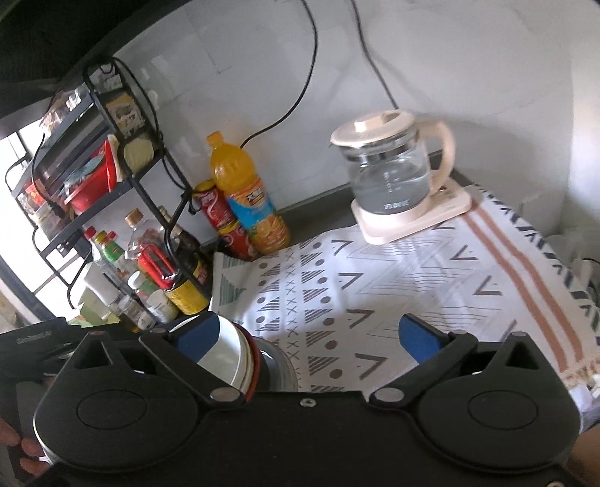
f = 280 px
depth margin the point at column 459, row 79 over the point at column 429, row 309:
111 millimetres.
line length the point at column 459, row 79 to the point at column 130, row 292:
870 millimetres.
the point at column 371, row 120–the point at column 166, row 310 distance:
539 millimetres.
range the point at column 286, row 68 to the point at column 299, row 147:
165 millimetres.
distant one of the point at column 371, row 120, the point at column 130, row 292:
The point at column 130, row 292.
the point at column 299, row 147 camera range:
542 millimetres.
